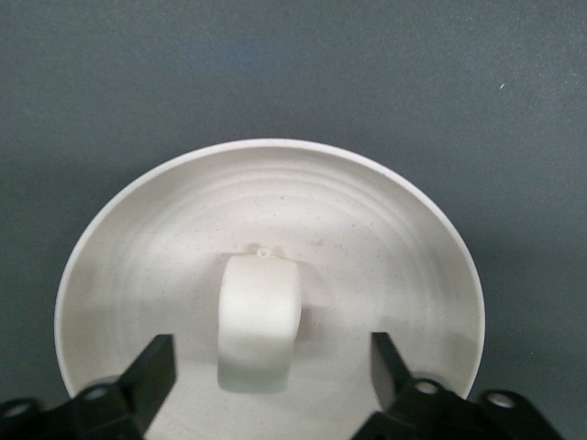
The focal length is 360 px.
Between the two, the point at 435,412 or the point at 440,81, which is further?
the point at 440,81

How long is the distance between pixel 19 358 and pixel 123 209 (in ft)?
0.400

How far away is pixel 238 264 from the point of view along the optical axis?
16.6 cm

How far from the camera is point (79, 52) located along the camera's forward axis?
15.4 cm

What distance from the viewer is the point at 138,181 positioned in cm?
14.5

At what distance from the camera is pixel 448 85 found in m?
0.163

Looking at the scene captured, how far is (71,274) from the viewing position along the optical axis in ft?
0.510

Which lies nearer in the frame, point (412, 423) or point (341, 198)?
point (412, 423)

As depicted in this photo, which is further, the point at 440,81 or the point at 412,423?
the point at 440,81

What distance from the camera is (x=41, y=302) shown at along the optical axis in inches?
7.39

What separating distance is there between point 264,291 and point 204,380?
0.081 meters

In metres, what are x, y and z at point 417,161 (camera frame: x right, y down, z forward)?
(0.059, -0.030, 0.172)

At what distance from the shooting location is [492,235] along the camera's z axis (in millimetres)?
184

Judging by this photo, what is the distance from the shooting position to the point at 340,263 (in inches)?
7.11

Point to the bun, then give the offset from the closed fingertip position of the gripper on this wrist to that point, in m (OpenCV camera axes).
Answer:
[261, 317], offset (-0.004, -0.022, -0.012)

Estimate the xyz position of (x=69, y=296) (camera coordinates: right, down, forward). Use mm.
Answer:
(-103, 33, 160)

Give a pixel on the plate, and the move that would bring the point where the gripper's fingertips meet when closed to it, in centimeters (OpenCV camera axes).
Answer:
[138,197], offset (-5.7, -7.4, -1.2)

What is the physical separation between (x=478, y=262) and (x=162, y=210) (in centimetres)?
16.3

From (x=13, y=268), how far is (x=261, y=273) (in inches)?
5.19
